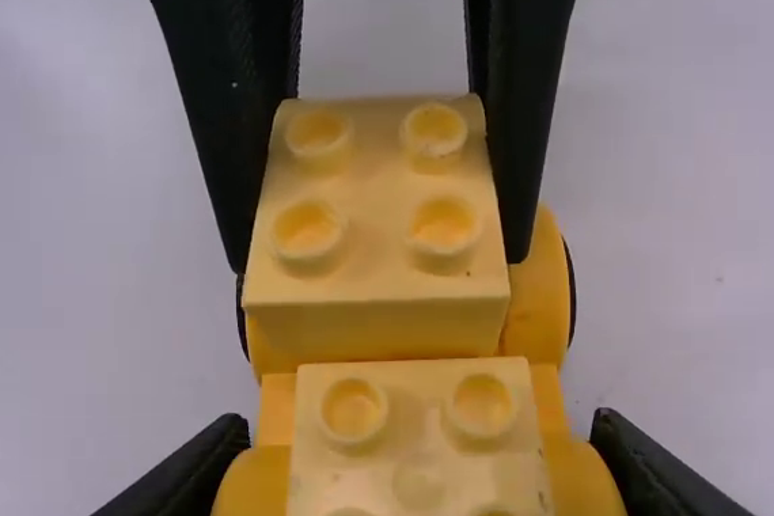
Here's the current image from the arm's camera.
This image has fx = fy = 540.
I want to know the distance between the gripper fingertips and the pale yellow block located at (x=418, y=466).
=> 1.2 inches
